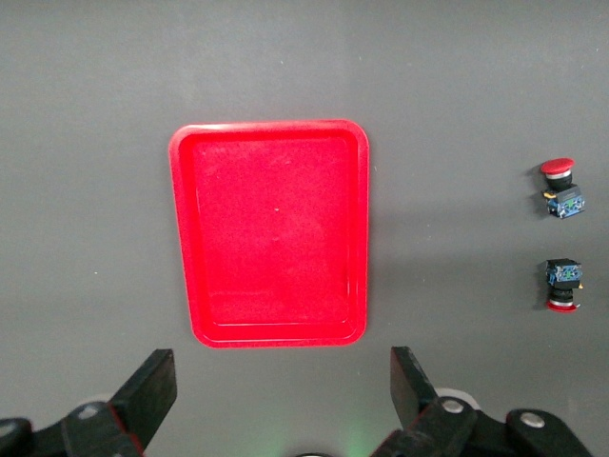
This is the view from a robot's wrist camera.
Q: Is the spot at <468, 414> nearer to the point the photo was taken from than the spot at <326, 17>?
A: Yes
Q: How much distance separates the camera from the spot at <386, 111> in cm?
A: 50 centimetres
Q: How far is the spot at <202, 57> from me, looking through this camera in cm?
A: 48 centimetres
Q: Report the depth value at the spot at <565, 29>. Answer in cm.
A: 47 centimetres
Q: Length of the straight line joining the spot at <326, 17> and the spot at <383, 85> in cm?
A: 11 centimetres
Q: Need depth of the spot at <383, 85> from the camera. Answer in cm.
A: 49 centimetres
